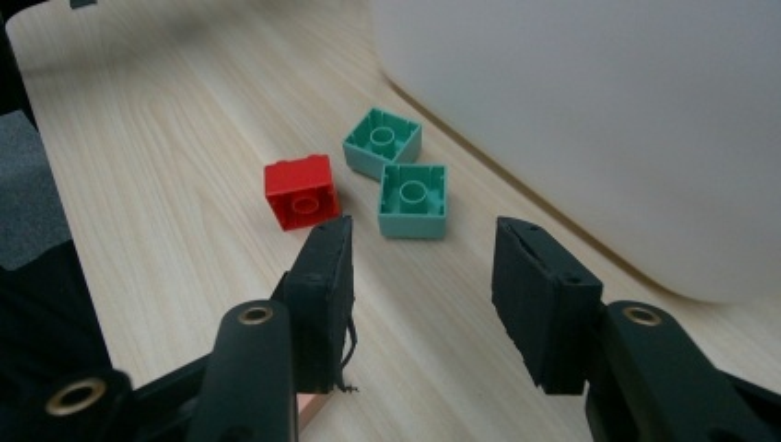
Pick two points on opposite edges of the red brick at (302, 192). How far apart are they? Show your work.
Physical size ≈ 3.1 cm
Endpoints: (268, 199), (333, 187)
Apparent size = √((333 - 268)² + (199 - 187)²) = 66 px
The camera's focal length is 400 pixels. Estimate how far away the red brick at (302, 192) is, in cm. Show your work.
Depth = focal length × physical size / apparent size = 400 × 3.1 / 66 = 18.8 cm
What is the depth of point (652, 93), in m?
0.121
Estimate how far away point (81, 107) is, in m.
0.276
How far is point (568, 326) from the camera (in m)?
0.072
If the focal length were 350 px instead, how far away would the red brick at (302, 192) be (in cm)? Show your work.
Depth = focal length × physical size / apparent size = 350 × 3.1 / 66 = 16.4 cm
